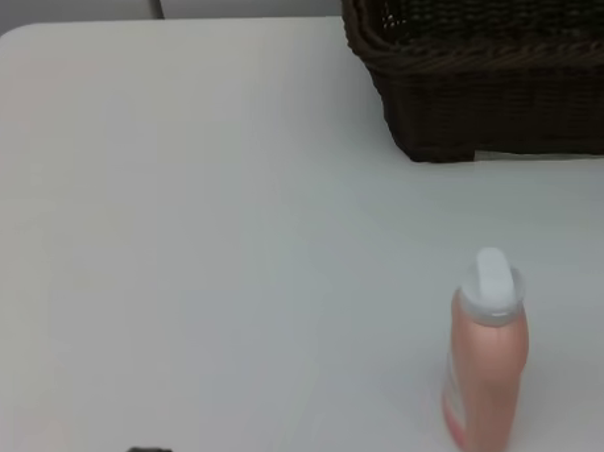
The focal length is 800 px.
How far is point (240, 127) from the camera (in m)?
0.56
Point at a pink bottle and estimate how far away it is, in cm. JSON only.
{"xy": [487, 357], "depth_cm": 34.0}
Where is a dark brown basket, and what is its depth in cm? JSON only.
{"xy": [496, 52], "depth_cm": 45.0}
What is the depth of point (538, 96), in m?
0.48
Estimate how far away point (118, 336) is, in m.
0.44
